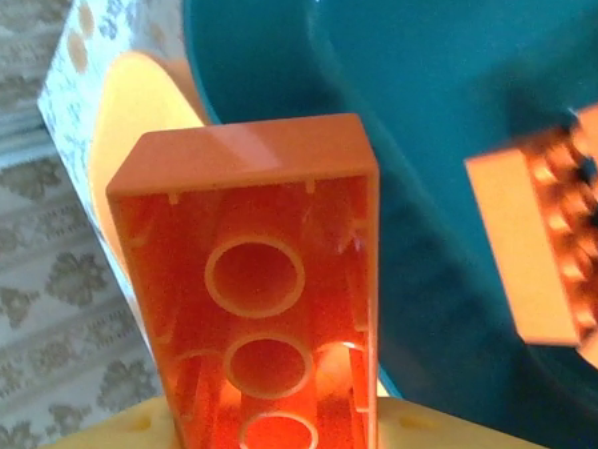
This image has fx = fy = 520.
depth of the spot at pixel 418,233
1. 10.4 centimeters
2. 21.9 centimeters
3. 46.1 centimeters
2. 21.9 centimeters
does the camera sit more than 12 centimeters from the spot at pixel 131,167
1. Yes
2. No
2. No
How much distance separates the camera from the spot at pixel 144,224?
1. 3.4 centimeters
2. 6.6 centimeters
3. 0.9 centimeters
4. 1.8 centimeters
2. 6.6 centimeters
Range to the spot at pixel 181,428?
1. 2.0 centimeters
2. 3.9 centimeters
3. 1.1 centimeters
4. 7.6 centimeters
4. 7.6 centimeters
